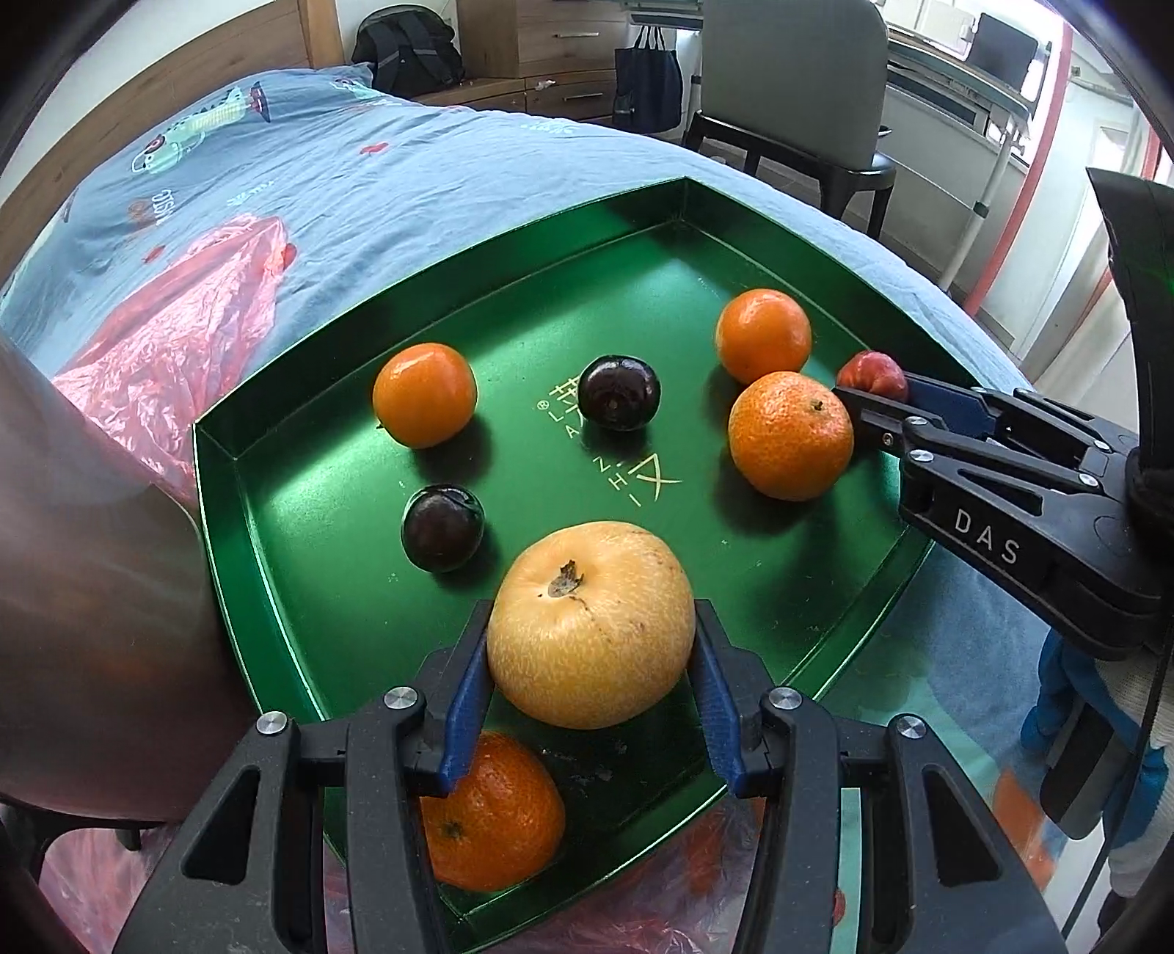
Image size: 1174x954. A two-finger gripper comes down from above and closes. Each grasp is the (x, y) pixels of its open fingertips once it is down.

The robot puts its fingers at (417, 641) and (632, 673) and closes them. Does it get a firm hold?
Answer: No

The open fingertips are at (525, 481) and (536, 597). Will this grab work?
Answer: No

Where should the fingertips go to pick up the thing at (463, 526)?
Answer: [[393, 588], [511, 495]]

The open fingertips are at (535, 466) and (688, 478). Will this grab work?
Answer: No

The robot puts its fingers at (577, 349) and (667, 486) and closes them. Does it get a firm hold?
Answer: Yes

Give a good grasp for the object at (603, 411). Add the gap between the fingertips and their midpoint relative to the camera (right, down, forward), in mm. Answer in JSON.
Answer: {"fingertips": [[550, 401], [688, 415]], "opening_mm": 53, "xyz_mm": [11, -33, 166]}

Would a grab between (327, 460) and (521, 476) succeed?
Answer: No

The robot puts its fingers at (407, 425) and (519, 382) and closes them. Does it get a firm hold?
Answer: No

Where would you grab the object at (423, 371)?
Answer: [[342, 473], [529, 368]]

